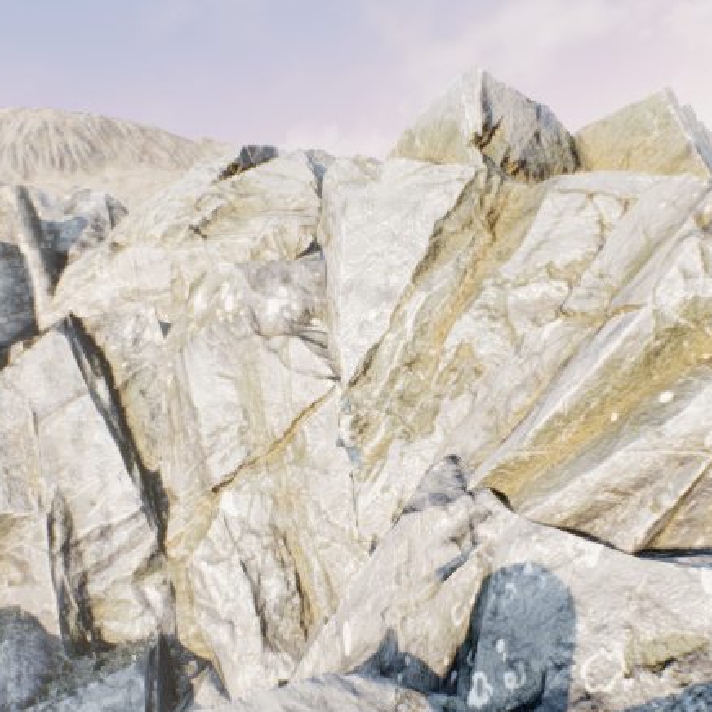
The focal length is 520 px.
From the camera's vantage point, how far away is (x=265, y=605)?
14.5 metres

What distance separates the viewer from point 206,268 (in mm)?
21313

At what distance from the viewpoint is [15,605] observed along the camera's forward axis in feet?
60.8

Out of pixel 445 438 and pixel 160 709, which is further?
pixel 160 709

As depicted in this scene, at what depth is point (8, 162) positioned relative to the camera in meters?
77.3

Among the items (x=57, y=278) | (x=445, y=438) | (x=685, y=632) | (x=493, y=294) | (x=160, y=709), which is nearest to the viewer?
(x=685, y=632)

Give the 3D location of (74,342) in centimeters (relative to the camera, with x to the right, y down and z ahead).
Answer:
(-1164, -46, 2168)

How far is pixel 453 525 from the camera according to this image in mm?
9135

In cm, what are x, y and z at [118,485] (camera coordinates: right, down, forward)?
(-898, 497, 1919)

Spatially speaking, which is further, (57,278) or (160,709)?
(57,278)

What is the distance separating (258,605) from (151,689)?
5524 mm

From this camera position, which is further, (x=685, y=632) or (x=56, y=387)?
(x=56, y=387)

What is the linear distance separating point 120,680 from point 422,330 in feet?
48.7

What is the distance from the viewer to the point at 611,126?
18.9m

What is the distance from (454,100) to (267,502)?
543 inches

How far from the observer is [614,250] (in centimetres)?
1105

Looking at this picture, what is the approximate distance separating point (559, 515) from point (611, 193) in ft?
30.7

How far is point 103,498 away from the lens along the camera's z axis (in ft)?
62.9

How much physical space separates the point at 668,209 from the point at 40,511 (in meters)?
21.8

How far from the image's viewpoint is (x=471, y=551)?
843 cm

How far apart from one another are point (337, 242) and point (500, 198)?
5088 millimetres

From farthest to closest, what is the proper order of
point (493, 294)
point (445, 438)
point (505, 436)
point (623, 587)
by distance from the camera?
point (493, 294) > point (445, 438) > point (505, 436) > point (623, 587)

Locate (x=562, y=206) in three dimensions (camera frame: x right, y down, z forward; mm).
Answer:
(5409, -3811, 14319)
